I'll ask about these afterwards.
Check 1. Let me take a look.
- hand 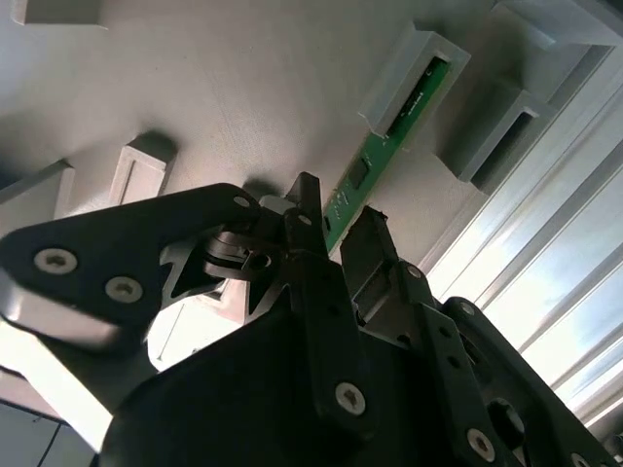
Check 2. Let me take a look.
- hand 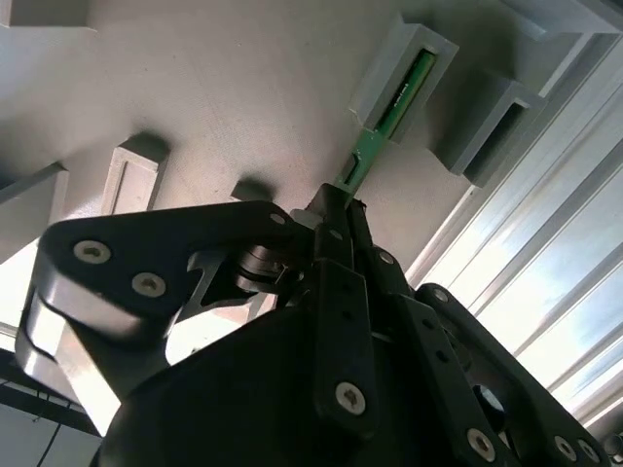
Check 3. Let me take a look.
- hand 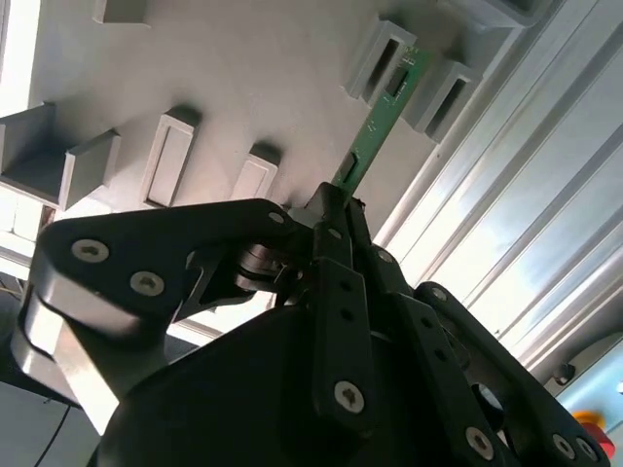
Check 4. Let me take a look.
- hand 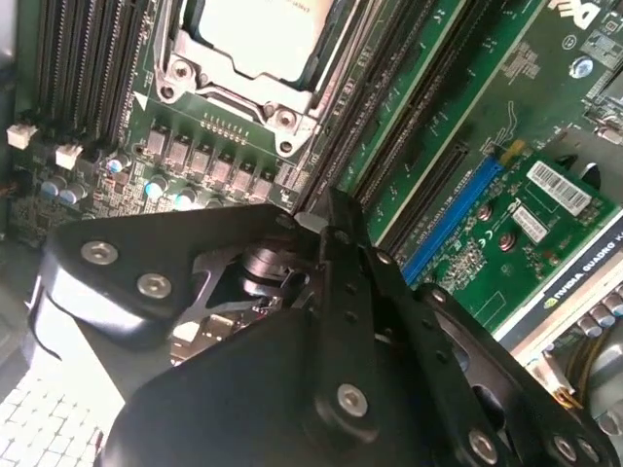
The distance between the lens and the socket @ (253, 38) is 14.7 centimetres.
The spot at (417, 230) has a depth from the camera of 19.5 centimetres.
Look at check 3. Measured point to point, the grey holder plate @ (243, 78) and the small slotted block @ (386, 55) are 7.1 centimetres apart.
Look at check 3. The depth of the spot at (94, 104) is 20.2 centimetres.
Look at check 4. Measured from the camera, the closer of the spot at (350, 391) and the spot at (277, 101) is the spot at (350, 391).
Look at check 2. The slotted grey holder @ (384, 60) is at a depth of 13.5 centimetres.
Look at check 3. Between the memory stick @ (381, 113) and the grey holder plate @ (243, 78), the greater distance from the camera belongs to the grey holder plate.
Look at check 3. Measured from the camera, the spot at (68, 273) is 6.8 centimetres away.
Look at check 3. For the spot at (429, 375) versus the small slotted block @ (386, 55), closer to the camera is the spot at (429, 375).
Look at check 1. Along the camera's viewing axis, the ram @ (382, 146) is 14.0 centimetres out.
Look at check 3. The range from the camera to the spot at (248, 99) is 19.9 centimetres.
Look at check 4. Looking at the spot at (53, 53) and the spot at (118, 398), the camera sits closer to the spot at (118, 398).
